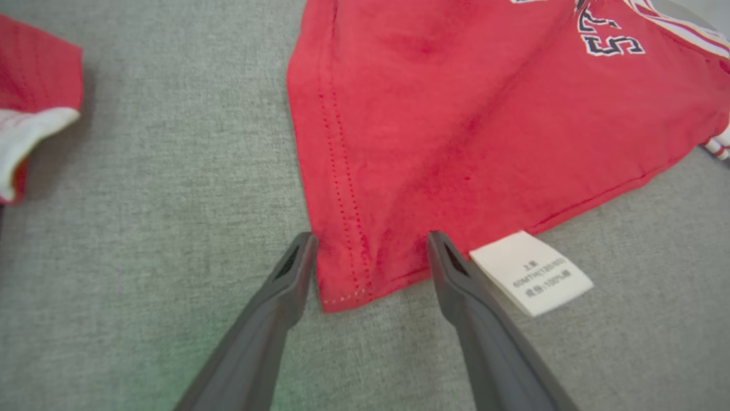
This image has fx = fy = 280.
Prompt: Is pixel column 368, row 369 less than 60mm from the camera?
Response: no

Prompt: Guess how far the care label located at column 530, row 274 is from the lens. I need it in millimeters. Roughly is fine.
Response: about 92mm

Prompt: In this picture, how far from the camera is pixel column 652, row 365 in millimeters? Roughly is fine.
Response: about 110mm

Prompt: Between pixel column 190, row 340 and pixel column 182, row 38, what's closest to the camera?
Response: pixel column 190, row 340

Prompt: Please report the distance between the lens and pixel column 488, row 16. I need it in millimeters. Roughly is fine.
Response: about 146mm

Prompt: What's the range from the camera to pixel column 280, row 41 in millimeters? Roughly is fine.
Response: about 127mm

